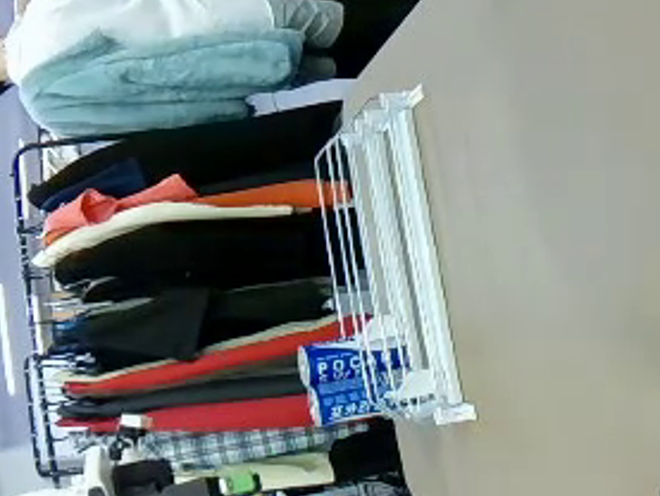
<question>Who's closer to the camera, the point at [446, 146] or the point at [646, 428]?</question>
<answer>The point at [646, 428], I think.</answer>
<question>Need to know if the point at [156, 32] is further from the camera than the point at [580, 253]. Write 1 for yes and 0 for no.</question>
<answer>1</answer>
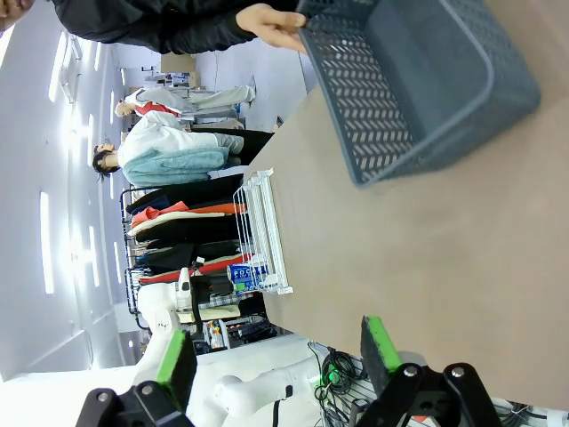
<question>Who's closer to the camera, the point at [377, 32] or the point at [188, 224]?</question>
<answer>The point at [377, 32], I think.</answer>
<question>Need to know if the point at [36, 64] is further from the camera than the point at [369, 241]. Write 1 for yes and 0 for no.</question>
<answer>1</answer>
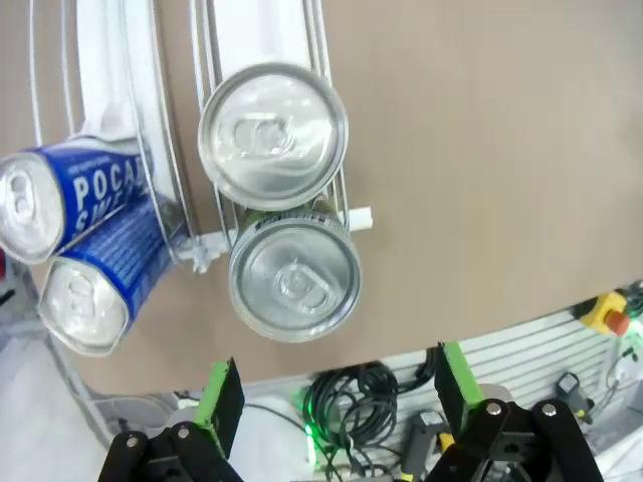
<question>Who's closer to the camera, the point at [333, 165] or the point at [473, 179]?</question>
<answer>The point at [333, 165], I think.</answer>
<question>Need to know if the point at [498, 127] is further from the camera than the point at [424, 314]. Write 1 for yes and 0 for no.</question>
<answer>0</answer>
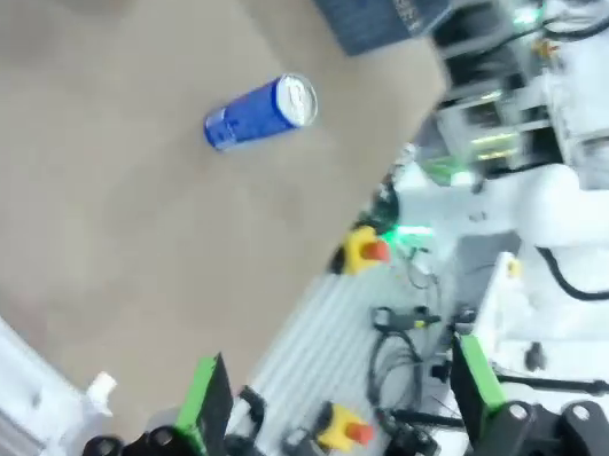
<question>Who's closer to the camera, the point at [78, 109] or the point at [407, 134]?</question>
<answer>The point at [78, 109], I think.</answer>
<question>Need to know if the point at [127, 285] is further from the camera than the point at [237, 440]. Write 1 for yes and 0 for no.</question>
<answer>0</answer>
